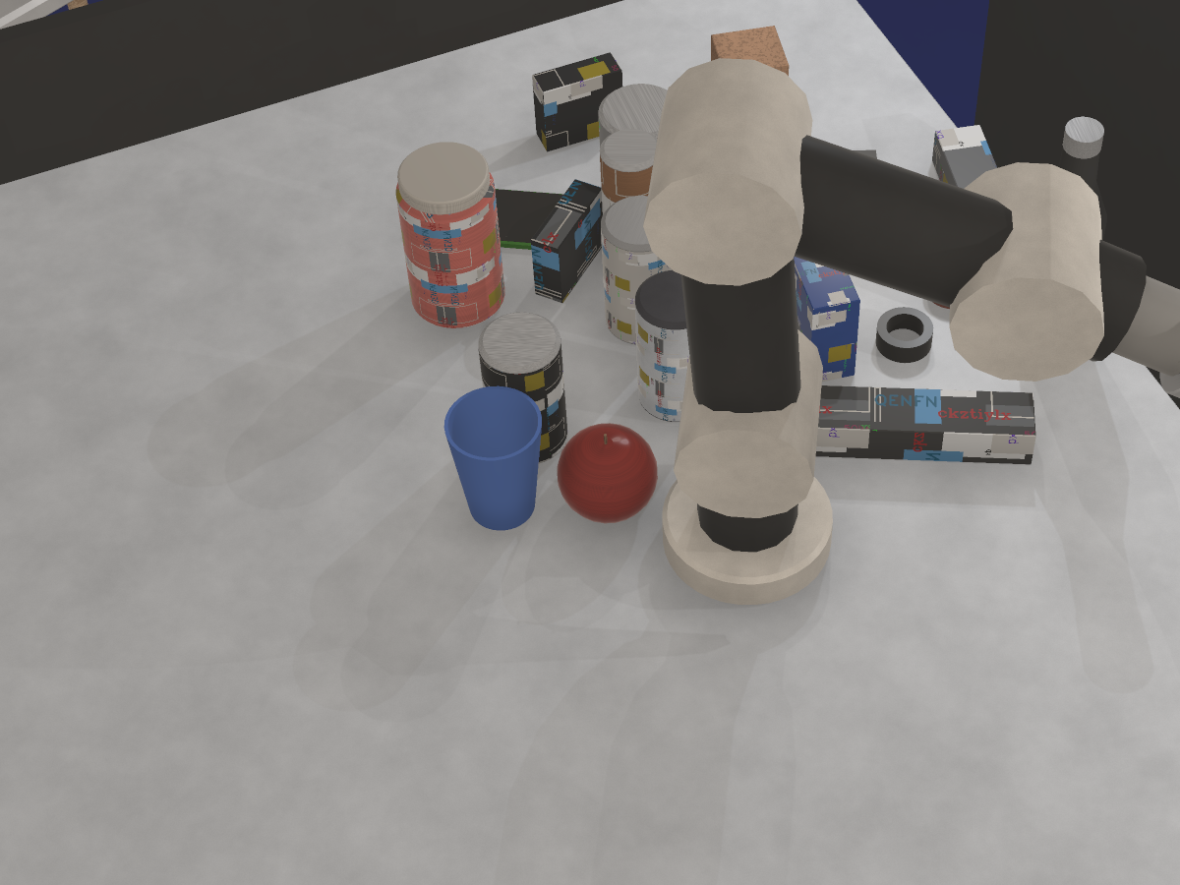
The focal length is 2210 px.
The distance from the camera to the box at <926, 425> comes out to 1.8m.
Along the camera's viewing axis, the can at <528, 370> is 1.7m out.
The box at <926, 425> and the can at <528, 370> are 0.3m apart.
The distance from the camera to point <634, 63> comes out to 2.2m.
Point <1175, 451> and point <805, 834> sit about 0.5m from each other.
